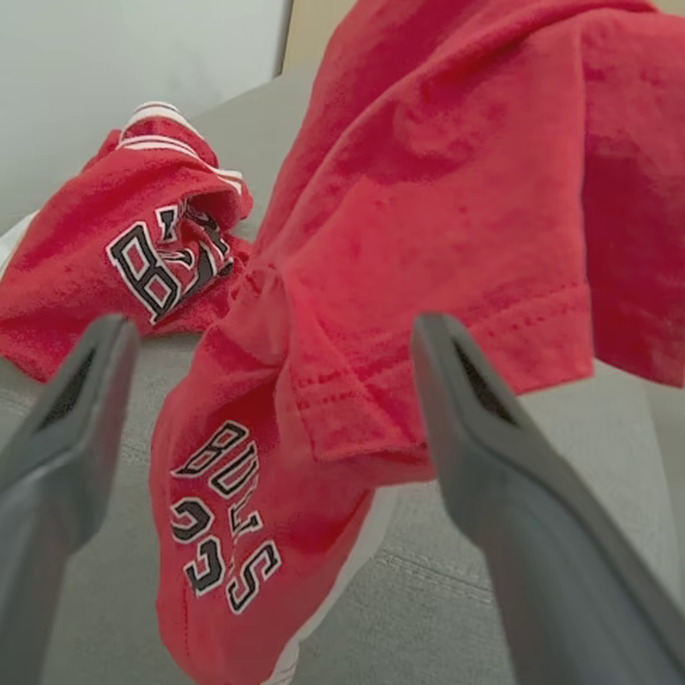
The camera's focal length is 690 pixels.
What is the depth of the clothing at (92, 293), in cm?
39.0
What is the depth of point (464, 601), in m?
0.33
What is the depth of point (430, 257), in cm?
16.4
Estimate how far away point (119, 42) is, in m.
1.02
